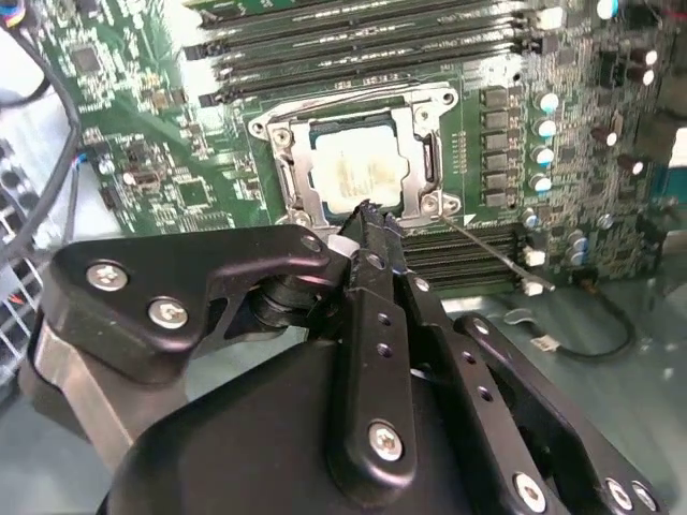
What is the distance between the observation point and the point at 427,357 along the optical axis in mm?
97

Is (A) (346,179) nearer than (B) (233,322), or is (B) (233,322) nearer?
(B) (233,322)

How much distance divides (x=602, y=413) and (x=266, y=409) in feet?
0.584

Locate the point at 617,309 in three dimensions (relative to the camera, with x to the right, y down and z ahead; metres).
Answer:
(0.147, 0.029, 0.224)

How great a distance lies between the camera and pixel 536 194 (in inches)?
8.83

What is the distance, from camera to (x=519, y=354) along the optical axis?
0.112m

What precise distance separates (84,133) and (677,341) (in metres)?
0.306

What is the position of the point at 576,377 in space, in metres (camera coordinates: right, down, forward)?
(0.113, 0.058, 0.202)

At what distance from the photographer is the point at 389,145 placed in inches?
8.17

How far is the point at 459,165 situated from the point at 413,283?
0.116 meters

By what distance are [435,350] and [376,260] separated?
37mm

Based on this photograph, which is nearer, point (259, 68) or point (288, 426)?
point (288, 426)

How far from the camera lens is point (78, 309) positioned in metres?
0.063

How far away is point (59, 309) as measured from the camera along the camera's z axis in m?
0.065

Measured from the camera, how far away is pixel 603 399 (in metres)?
0.189

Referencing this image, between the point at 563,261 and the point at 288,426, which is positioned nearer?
the point at 288,426

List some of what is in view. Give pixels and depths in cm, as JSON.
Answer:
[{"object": "cpu cover", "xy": [303, 182], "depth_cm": 22.1}, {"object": "thin metal locking lever", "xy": [502, 259], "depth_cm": 23.9}]

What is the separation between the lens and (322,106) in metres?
0.205
